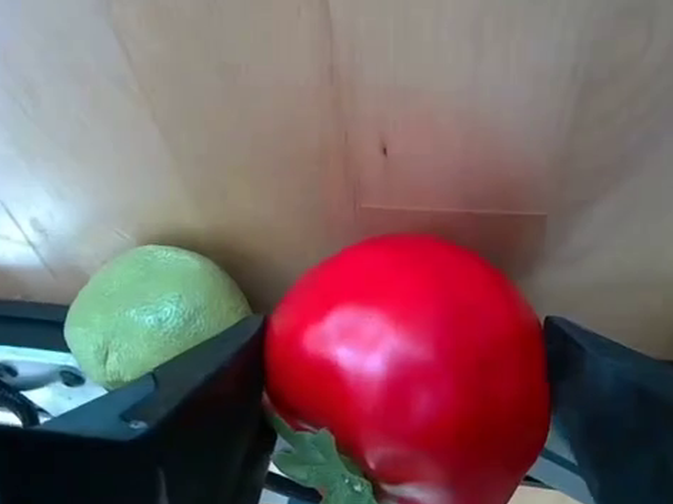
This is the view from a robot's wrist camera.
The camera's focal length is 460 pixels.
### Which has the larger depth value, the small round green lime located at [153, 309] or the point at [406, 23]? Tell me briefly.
The small round green lime located at [153, 309] sits farther back.

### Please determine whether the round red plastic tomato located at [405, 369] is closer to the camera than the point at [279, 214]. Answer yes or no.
yes

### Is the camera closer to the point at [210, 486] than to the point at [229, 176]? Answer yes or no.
yes

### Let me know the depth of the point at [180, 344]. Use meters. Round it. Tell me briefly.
Estimated at 0.13 m.

